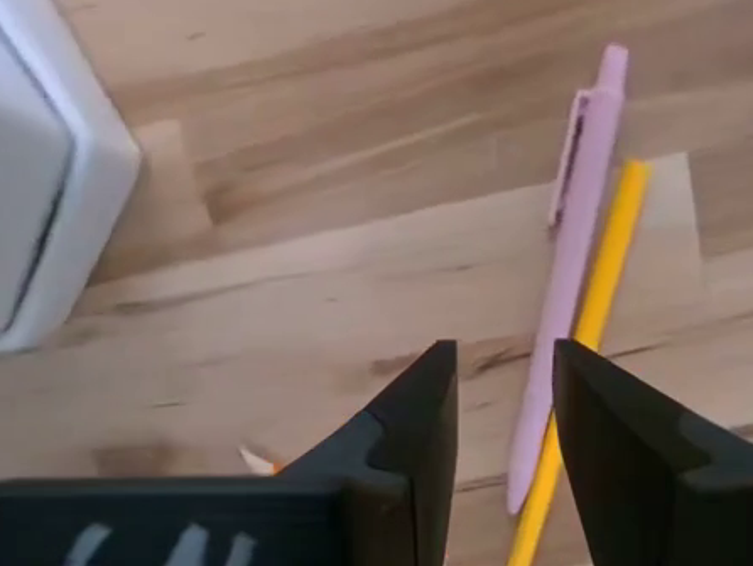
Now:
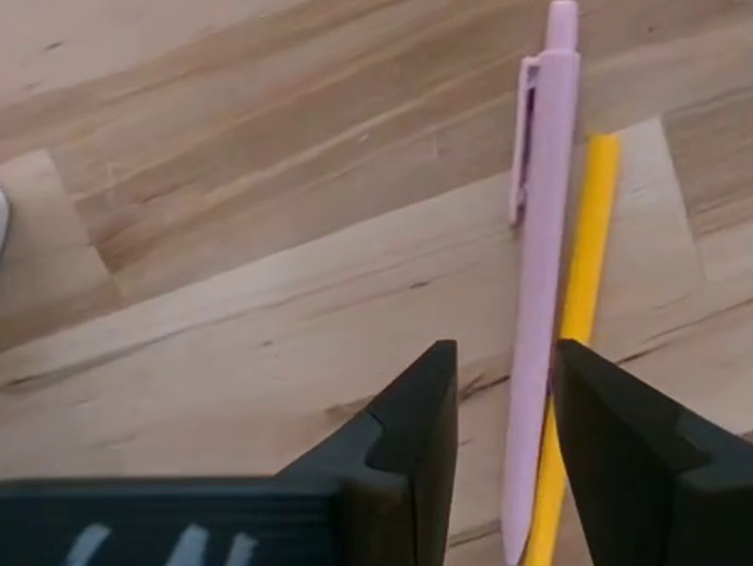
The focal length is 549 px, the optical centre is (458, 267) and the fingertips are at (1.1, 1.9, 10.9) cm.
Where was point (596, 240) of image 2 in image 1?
[619, 250]
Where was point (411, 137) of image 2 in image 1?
[474, 143]
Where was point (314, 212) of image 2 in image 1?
[386, 196]
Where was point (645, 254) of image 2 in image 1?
[661, 265]
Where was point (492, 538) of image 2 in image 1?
[498, 488]
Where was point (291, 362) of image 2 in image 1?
[349, 318]
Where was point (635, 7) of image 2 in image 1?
[678, 59]
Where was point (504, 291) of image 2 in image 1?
[535, 282]
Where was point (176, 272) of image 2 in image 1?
[267, 232]
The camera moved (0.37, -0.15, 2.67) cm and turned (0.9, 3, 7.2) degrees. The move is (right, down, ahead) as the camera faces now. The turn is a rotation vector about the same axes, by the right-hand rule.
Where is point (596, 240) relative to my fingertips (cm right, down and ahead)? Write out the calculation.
In image 1: (619, 250)
Lens distortion: small
Corrected for the turn = (619, 250) rotated by (-0.9, -3, -7.2) degrees = (585, 241)
Shift in x = 585 - 596 = -11 px
Pixels from centre = 585 - 458 = 127 px
Depth = (focal length * move right - pixels from centre * move ahead) / shift = (549 * 0.37 - 127 * 2.67) / (-11) = (203.13 - 339.09) / (-11) = -135.96 / (-11) = 12.4 cm
Right of the camera = (x - centre x) * depth / focal length = (596 - 458) * 12.4 / 549 = 3.1 cm
Down from the camera = (y - centre y) * depth / focal length = (240 - 267) * 12.4 / 549 = -0.6 cm
From the fingertips = (right, down, depth) - fingertips = (3.1, -0.6, 12.4) - (1.1, 1.9, 10.9) = (2.0, -2.5, 1.5) cm
Between the fingers? no
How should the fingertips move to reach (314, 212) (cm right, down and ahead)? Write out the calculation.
In image 1: (386, 196)
Lens distortion: small
Corrected for the turn = (386, 196) rotated by (-0.9, -3, -7.2) degrees = (349, 216)
Shift in x = 349 - 314 = 35 px
Pixels from centre = 349 - 458 = -109 px
Depth = (focal length * move right - pixels from centre * move ahead) / shift = (549 * 0.37 - (-109) * 2.67) / 35 = (203.13 - (-291.03)) / 35 = 494.16 / 35 = 14.1 cm
Right of the camera = (x - centre x) * depth / focal length = (314 - 458) * 14.1 / 549 = -3.7 cm
Down from the camera = (y - centre y) * depth / focal length = (212 - 267) * 14.1 / 549 = -1.4 cm
From the fingertips = (right, down, depth) - fingertips = (-3.7, -1.4, 14.1) - (1.1, 1.9, 10.9) = (-4.8, -3.3, 3.2) cm
Between the fingers? no
